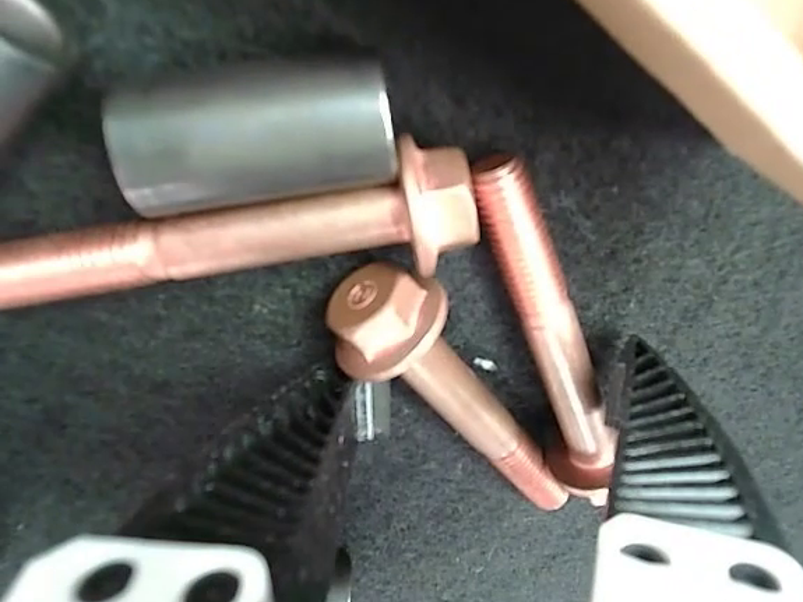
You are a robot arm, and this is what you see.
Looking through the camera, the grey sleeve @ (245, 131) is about 8.9 cm away.
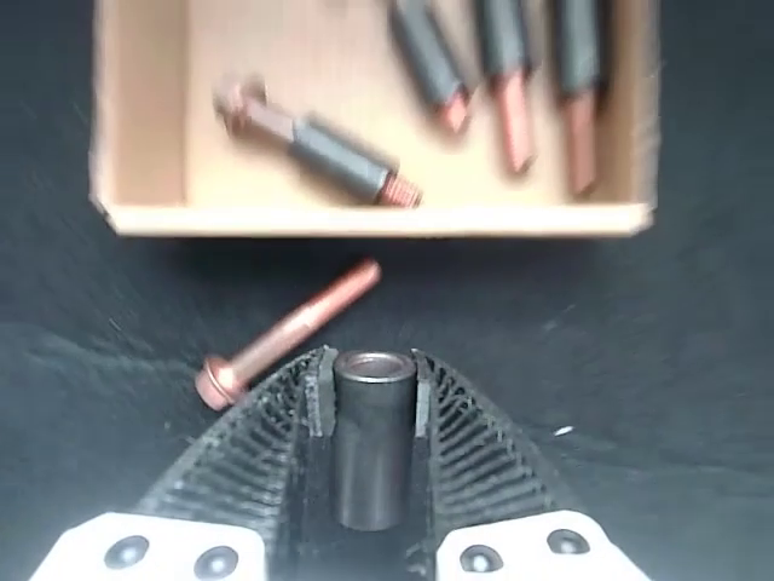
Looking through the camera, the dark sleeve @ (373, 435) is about 12.3 cm away.
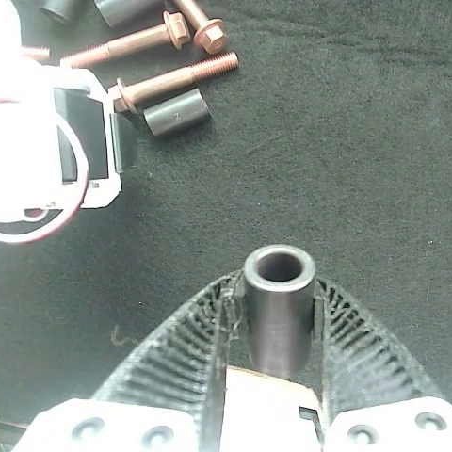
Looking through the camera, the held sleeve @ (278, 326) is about 12.0 cm away.
